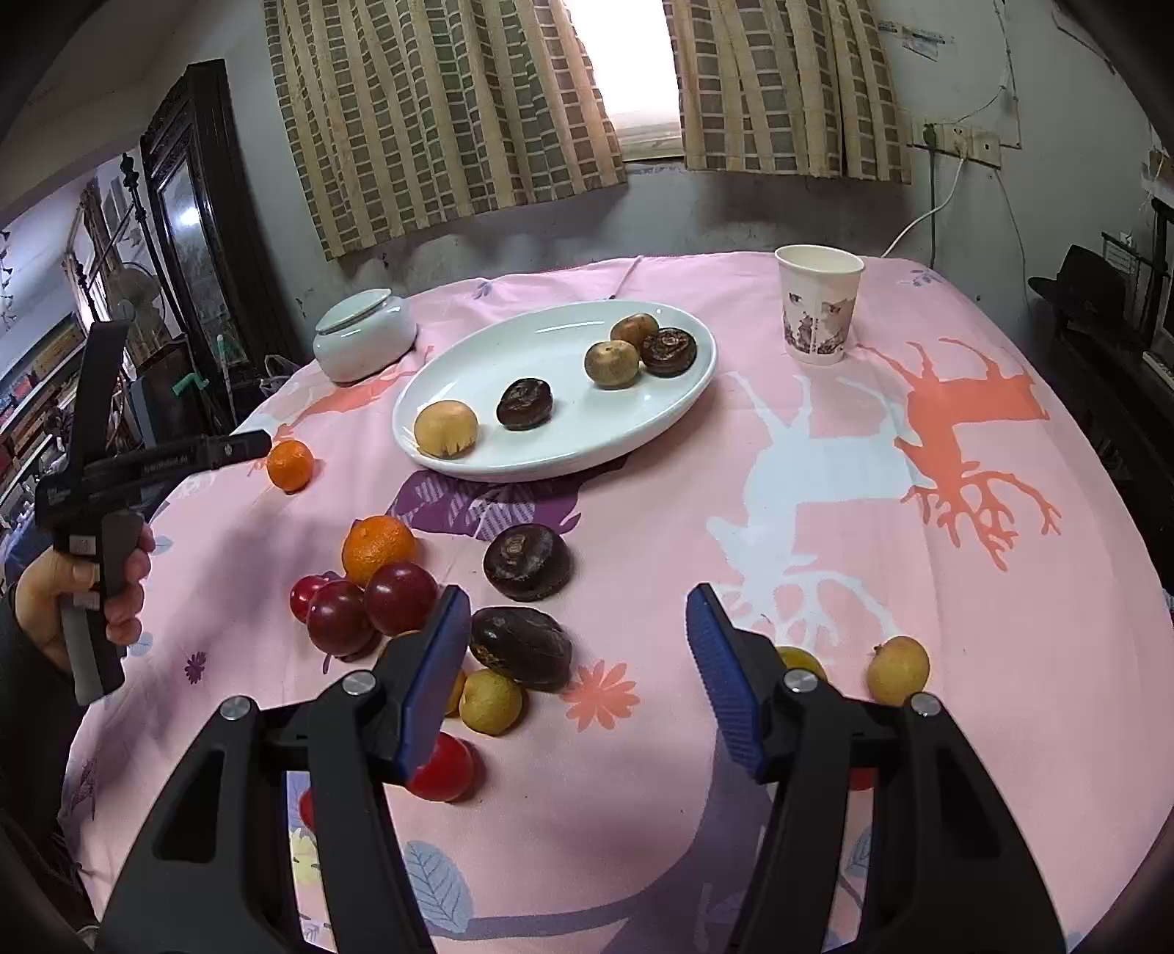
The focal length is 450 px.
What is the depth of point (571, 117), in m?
0.726
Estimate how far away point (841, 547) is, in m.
0.194
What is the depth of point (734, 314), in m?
0.399
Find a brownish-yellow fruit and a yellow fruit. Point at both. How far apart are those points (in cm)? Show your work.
Brownish-yellow fruit: pixel (446, 425), depth: about 29.7 cm
Yellow fruit: pixel (491, 700), depth: about 16.0 cm
Offset in the image plane: about 13.6 cm
Depth offset = 29.7 - 16.0 = 13.7 cm
Straight-line distance = sqrt(offset in the image plane^2 + depth offset^2) = sqrt(13.6^2 + 13.7^2) = 19.3 cm
